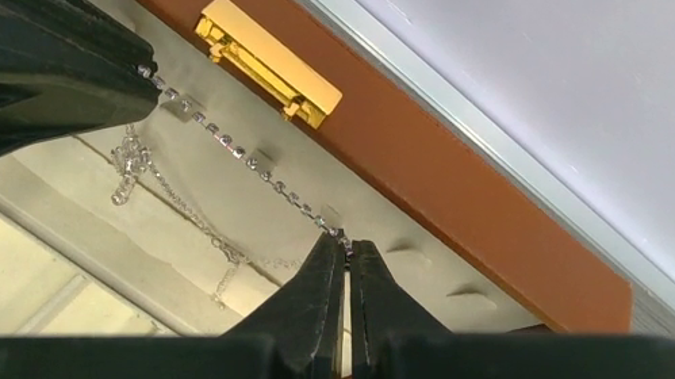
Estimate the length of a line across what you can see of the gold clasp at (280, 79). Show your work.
Real size ≈ 3.1 cm
Edges: (201, 14), (325, 116)
Size in pixels = √((325 - 201)² + (116 - 14)²) = 161 px
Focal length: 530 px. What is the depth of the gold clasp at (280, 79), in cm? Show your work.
Distance = focal length · real size / size in pixels = 530 · 3.1 / 161 = 10.2 cm
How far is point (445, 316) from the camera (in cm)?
17.8
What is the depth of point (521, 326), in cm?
15.5
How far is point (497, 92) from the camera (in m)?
0.406
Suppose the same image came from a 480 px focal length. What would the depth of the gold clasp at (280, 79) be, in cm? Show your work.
Distance = focal length · real size / size in pixels = 480 · 3.1 / 161 = 9.2 cm
